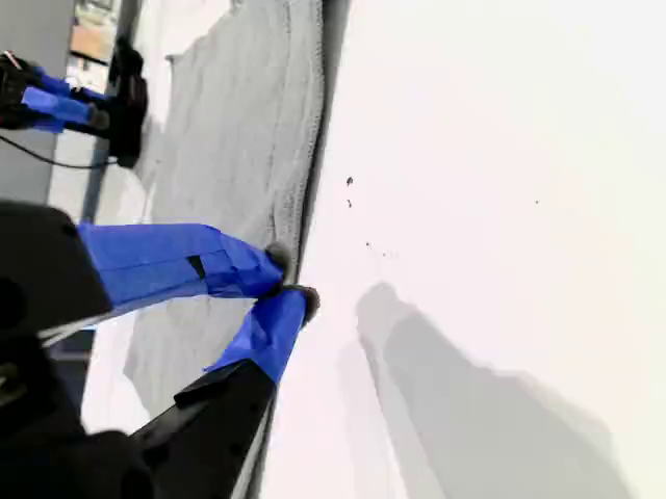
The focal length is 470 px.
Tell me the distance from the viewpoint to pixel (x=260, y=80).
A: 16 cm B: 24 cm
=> B
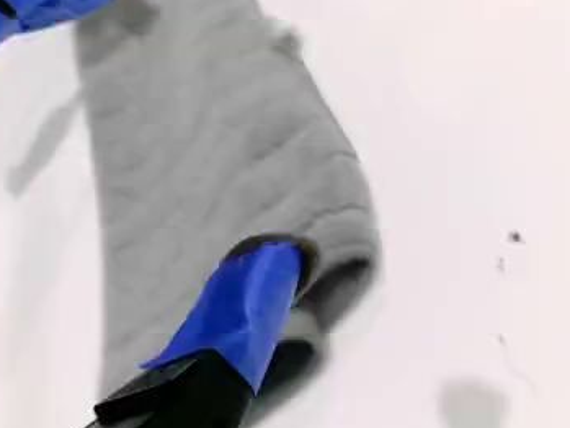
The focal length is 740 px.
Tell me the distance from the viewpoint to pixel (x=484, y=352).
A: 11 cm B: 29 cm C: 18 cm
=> C
